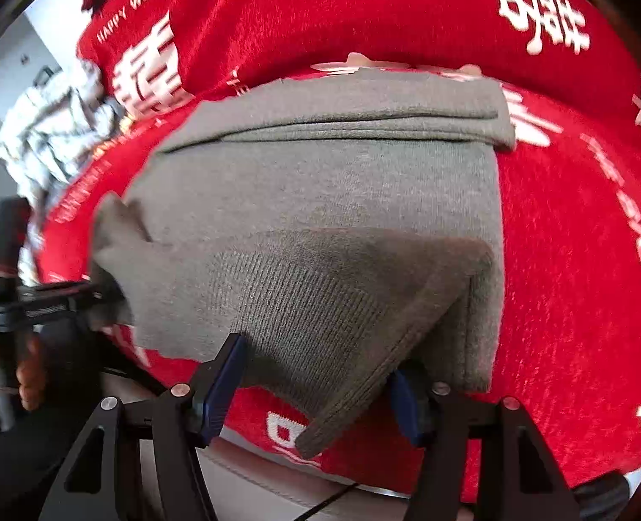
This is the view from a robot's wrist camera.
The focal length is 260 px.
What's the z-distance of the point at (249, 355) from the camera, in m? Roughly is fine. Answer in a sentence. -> The distance from the camera to the point at (249, 355) is 0.12 meters.
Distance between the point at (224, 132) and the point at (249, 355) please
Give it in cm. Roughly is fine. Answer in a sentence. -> The actual distance between the point at (224, 132) and the point at (249, 355) is close to 22 centimeters.
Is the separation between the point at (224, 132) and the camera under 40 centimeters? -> Yes
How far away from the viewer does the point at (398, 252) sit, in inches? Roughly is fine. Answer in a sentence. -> The point at (398, 252) appears at a camera distance of 4 inches.
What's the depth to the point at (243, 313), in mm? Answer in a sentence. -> The distance from the camera to the point at (243, 313) is 119 millimeters.
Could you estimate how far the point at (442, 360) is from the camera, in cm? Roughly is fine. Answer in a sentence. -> The z-distance from the camera to the point at (442, 360) is 10 centimeters.
